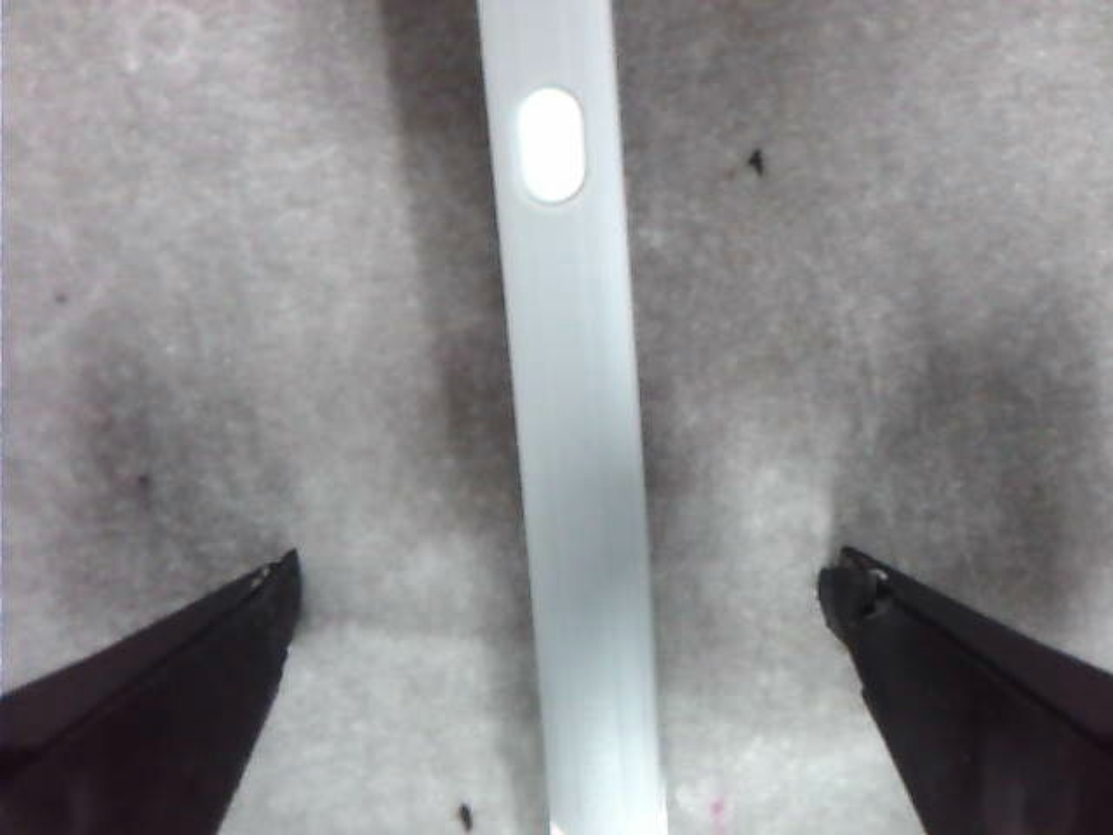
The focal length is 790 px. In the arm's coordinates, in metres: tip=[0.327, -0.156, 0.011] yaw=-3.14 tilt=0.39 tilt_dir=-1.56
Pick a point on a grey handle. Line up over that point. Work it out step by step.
Grey handle: pixel (574, 435)
Going straight down, the gripper lands at: (569, 578)
Gap right in the picture ≈ 0.002 m
Gap up in the picture ≈ 0.023 m
Picture right, in the arm's axes = (cos(yaw), sin(yaw)) = (cos(-3.14), sin(-3.14)) = (-1.000, -0.002)
Picture up, in the arm's axes = (-sin(yaw), cos(yaw)) = (0.002, -1.000)
Move = gap right × picture right + gap up × picture up = 0.002 × (-1.000, -0.002) + 0.023 × (0.002, -1.000) = (-0.002, -0.023) m
New position = tip + move = (0.327, -0.156) + (-0.002, -0.023) = (0.325, -0.179) m
Length of the move = √((-0.002)² + (-0.023)²) = 0.023 m
Lined up before moving (within 0.02 m)? 0.023 ≥ 0.02, so no
